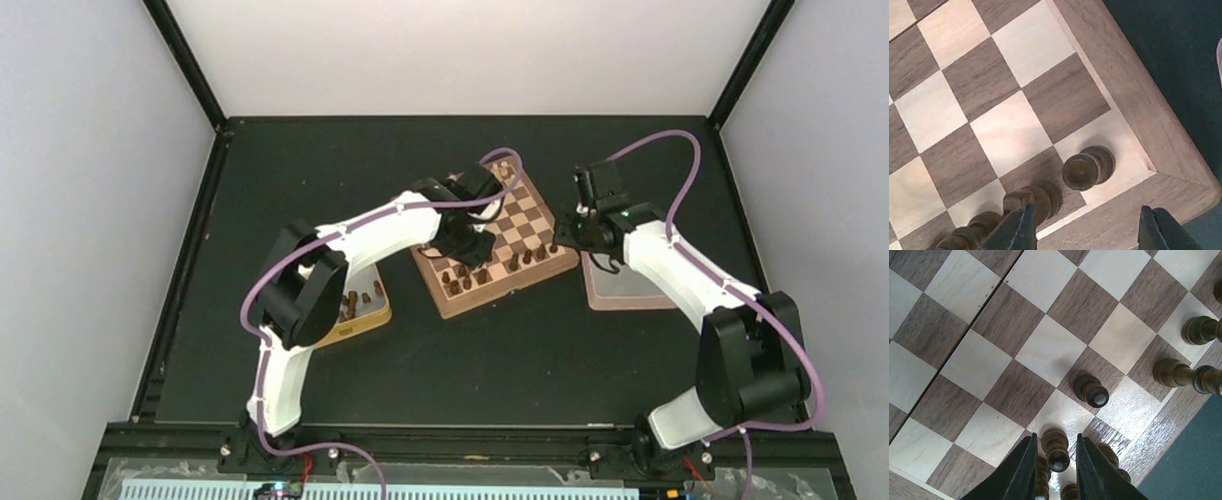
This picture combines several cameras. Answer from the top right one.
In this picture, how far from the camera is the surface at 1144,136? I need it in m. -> 0.176 m.
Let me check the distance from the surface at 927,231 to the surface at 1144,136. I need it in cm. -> approx 11.2 cm
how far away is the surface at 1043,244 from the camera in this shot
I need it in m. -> That's 0.189 m.
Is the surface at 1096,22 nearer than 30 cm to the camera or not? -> yep
